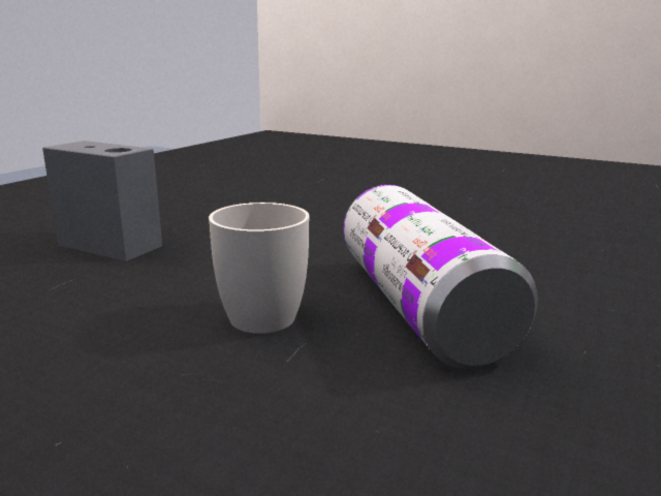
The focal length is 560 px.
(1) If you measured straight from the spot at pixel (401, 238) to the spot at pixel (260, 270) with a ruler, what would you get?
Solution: 70 millimetres
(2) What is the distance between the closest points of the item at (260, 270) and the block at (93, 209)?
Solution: 101 millimetres
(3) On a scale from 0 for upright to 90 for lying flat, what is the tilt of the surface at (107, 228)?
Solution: 0°
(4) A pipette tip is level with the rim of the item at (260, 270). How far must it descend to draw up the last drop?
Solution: 48 millimetres
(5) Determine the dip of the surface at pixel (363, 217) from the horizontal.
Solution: 57°
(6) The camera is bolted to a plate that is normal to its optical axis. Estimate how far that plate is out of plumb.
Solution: 20°
